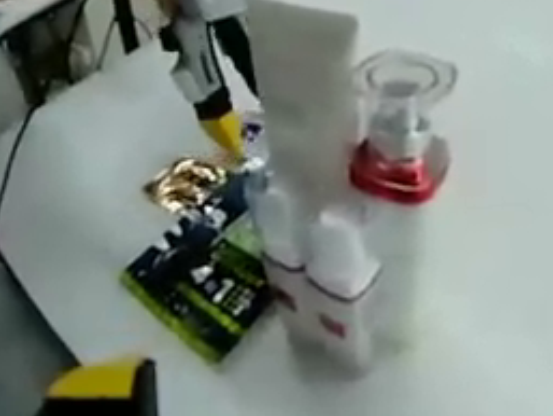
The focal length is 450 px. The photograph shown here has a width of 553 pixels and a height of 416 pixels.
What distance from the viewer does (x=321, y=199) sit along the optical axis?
18.9 cm

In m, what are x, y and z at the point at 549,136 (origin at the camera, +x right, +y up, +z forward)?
(0.254, 0.065, 0.366)

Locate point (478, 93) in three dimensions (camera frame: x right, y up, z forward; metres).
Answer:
(0.211, 0.121, 0.434)

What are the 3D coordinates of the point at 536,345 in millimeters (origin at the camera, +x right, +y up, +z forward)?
(148, -88, 230)

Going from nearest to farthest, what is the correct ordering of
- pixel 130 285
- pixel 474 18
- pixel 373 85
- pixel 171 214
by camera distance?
1. pixel 373 85
2. pixel 130 285
3. pixel 171 214
4. pixel 474 18

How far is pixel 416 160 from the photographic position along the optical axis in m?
0.172

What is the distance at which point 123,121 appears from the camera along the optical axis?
48.9cm

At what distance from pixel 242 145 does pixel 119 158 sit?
140 mm

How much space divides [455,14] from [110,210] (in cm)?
55.6

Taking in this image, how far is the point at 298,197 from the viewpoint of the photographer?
191 mm

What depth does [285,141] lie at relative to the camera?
0.209 m

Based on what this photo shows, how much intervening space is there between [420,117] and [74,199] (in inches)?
13.67

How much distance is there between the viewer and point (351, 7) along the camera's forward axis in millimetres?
658

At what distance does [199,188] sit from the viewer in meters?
0.386

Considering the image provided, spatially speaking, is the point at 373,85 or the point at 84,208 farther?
the point at 84,208

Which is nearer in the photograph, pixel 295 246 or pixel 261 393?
pixel 295 246

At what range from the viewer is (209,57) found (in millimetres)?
339

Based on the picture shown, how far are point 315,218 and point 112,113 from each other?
40.3 centimetres

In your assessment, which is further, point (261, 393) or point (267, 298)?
point (267, 298)

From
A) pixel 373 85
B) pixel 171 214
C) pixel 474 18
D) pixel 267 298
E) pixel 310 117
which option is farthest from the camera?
pixel 474 18

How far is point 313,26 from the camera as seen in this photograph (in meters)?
0.167

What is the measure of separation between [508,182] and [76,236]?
0.369 meters

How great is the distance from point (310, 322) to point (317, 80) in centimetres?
12.3
